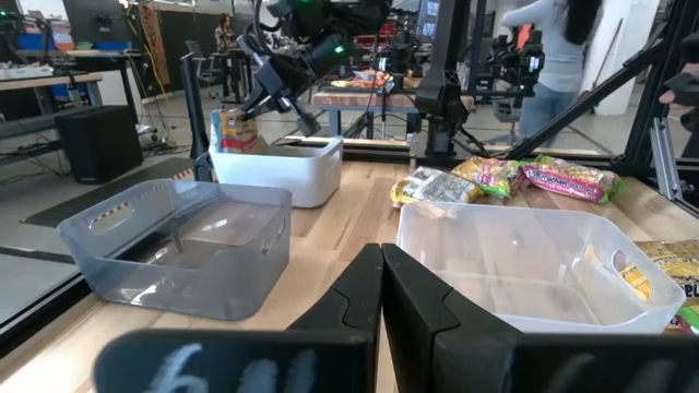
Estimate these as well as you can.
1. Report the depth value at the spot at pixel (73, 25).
3.53 m.
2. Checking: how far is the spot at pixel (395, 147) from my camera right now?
0.80 m.
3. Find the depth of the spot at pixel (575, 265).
0.38 m.
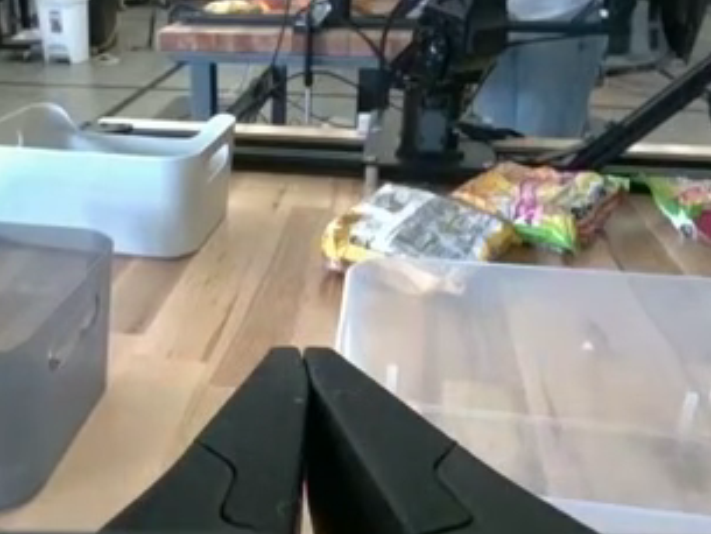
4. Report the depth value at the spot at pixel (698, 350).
0.39 m.
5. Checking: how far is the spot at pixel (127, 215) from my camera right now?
0.51 m.
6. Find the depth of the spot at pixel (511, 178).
0.66 m.
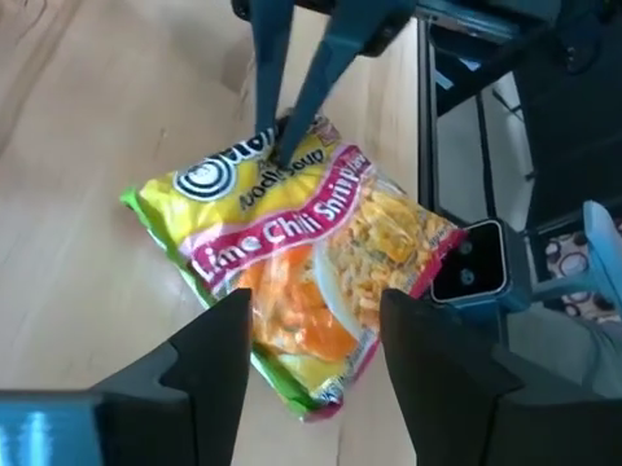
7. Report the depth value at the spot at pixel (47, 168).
0.15 m.
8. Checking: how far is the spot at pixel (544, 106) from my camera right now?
2.96 m.
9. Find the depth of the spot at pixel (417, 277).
0.18 m.
